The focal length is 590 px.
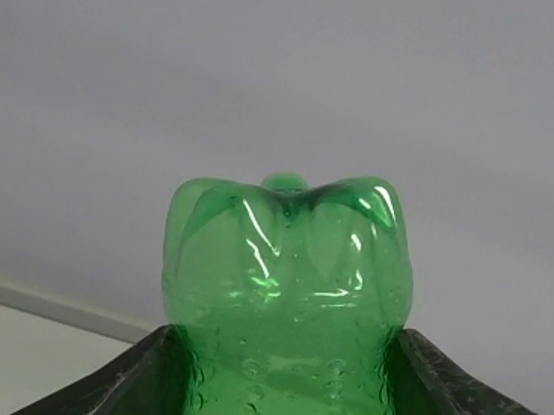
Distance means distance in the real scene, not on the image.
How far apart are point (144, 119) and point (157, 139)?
20 mm

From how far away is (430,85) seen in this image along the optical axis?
463 mm

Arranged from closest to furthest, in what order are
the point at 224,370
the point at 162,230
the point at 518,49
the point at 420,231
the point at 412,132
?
the point at 224,370 → the point at 518,49 → the point at 412,132 → the point at 420,231 → the point at 162,230

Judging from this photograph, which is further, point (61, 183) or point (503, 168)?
point (61, 183)

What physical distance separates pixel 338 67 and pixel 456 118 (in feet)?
0.334

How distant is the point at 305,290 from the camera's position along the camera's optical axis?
0.132 m

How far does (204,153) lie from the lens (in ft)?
1.717

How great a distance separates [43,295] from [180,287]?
1.813ft

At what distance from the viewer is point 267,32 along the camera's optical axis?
18.28 inches

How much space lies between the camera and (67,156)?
0.546 metres

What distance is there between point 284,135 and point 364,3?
121 mm

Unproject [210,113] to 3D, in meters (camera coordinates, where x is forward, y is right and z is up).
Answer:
(0.504, -0.054, 0.076)

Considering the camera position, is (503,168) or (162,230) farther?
(162,230)

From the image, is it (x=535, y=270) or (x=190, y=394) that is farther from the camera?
(x=535, y=270)

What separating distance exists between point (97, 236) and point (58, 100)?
0.135 metres

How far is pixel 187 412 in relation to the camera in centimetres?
13.7

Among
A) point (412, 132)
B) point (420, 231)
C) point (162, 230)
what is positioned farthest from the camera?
point (162, 230)

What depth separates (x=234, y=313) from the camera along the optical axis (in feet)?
0.431

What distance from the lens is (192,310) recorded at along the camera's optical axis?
0.134 meters

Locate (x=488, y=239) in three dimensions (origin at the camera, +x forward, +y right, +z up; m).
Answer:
(0.520, 0.189, -0.028)

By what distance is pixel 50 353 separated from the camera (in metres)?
0.568

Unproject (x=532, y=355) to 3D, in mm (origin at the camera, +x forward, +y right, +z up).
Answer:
(574, 260, -150)

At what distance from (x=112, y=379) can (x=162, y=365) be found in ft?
0.061
